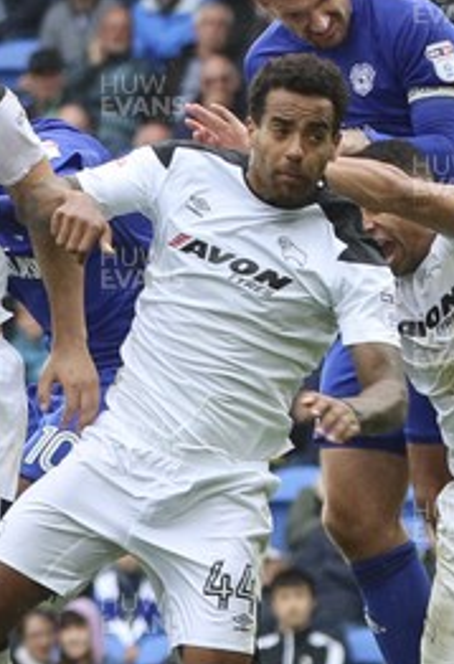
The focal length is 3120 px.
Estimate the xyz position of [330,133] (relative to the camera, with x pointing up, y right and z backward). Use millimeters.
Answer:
(625, 327, -9805)

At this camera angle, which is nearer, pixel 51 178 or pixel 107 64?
pixel 51 178

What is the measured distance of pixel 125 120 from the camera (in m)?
19.9

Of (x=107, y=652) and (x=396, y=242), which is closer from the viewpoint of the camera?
(x=396, y=242)

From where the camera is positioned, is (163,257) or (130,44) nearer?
(163,257)

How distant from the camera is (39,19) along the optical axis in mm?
21236

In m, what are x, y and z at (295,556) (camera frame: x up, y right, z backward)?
(-1.26, 0.39, -17.55)

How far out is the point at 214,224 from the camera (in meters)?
10.1

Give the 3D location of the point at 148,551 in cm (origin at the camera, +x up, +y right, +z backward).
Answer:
(-71, -26, -1014)

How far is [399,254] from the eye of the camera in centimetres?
1042

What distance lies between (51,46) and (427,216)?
11.1m

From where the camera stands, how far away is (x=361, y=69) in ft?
36.0

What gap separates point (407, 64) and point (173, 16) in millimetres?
9407

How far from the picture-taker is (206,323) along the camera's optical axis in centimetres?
1016

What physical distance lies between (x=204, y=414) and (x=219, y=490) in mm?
255

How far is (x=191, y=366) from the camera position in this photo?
1013cm

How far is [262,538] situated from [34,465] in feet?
4.25

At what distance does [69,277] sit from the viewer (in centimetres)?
1047

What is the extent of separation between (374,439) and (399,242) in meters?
1.10

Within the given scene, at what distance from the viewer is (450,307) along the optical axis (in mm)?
10399

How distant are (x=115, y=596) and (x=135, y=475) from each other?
7598mm
